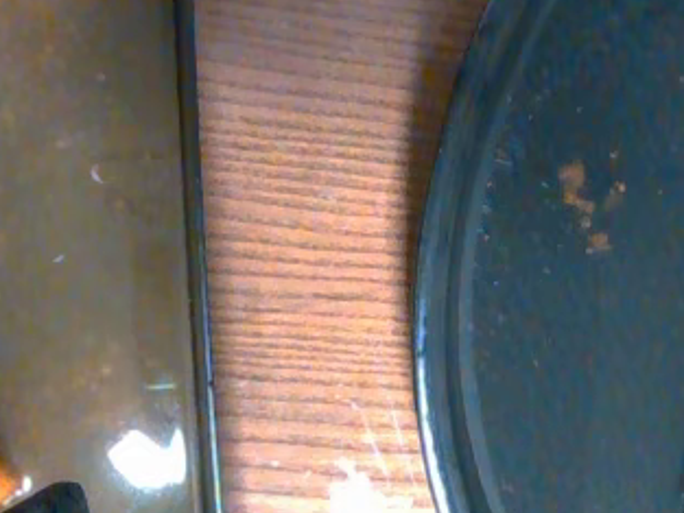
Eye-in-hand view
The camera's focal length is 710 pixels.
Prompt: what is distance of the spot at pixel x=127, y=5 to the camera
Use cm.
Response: 17.6 centimeters

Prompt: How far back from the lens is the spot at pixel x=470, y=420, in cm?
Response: 19.0 centimeters

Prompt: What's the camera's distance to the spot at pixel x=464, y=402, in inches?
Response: 7.4 inches

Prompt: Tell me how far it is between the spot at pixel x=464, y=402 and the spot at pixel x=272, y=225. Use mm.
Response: 69 millimeters

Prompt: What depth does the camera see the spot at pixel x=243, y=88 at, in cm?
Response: 18.3 centimeters

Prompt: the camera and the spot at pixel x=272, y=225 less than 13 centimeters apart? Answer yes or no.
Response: No

